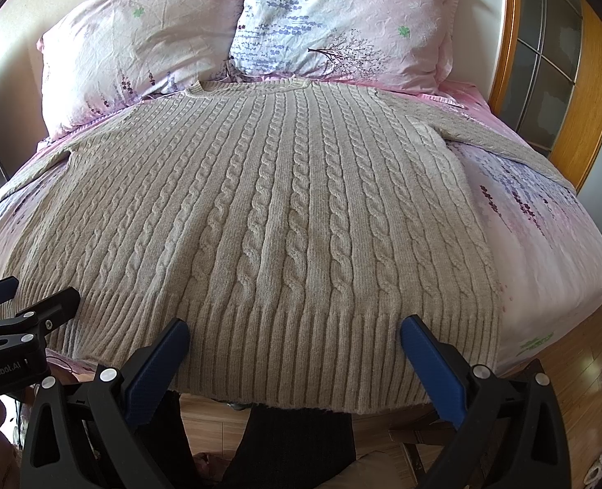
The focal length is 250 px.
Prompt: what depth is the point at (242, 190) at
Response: approx. 17.4 cm

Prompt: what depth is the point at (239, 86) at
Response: approx. 37.3 cm

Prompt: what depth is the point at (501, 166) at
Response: approx. 23.7 cm

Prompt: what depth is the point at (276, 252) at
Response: approx. 13.8 cm

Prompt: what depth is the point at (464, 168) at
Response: approx. 22.1 cm

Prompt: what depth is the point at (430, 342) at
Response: approx. 8.5 cm

